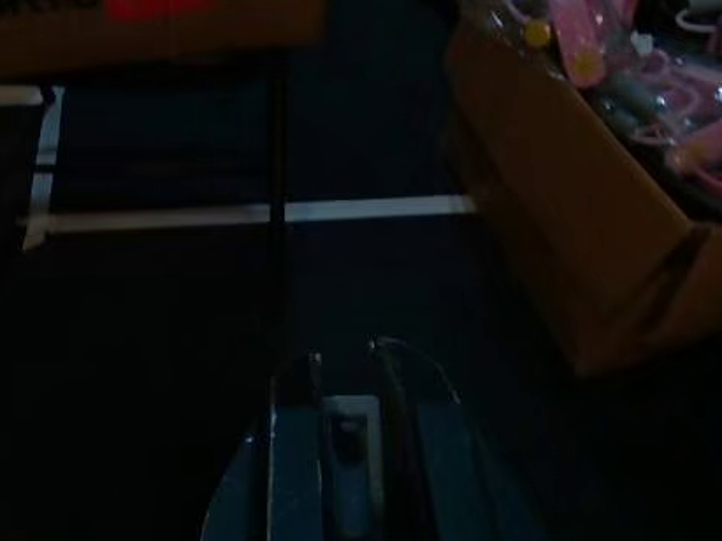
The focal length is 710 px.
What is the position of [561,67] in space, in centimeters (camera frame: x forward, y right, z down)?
(86.9, 23.4, -23.9)

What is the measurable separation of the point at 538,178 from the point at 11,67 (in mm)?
621

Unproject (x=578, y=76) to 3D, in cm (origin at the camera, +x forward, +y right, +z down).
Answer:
(85.1, 24.9, -22.4)

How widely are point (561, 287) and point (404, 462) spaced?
91.7 centimetres

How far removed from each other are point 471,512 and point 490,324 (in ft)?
3.209

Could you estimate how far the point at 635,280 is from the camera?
31.83 inches

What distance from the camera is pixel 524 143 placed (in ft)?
3.074

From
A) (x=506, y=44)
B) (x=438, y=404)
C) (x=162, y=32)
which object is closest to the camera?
(x=438, y=404)

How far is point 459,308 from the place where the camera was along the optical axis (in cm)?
104.7

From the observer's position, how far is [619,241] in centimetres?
82.1

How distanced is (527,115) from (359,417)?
87.7cm

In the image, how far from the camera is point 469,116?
1045mm

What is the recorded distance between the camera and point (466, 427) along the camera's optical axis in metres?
0.083

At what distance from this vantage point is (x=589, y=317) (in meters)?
0.910

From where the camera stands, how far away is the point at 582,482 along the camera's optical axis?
0.897m

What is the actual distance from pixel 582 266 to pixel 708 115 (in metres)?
0.210

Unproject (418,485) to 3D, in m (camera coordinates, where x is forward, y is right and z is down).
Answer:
(0.077, 0.006, 0.023)

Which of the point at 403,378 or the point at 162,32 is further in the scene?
the point at 162,32

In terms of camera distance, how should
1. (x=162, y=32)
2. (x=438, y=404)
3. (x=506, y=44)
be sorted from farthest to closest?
1. (x=506, y=44)
2. (x=162, y=32)
3. (x=438, y=404)

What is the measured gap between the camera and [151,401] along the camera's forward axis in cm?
89.6

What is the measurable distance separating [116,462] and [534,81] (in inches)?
26.92

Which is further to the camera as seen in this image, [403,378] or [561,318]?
[561,318]

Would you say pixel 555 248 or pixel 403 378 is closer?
pixel 403 378
